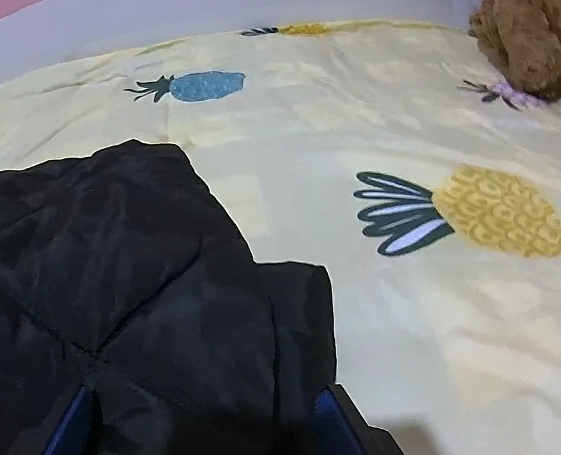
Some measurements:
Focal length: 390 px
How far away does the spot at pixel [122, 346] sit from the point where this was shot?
0.127 m.
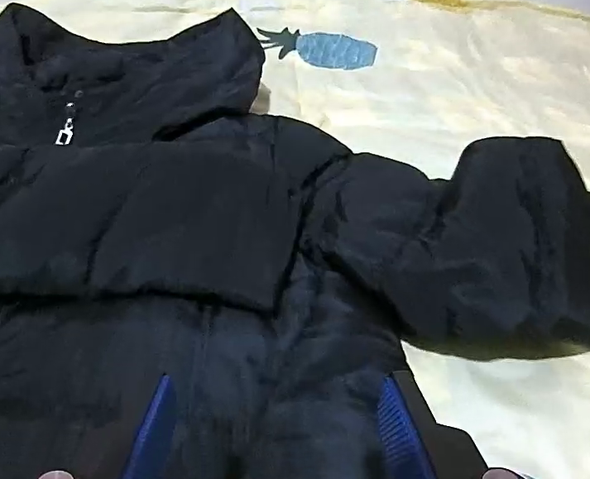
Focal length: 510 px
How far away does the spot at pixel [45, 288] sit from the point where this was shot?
0.267 m.
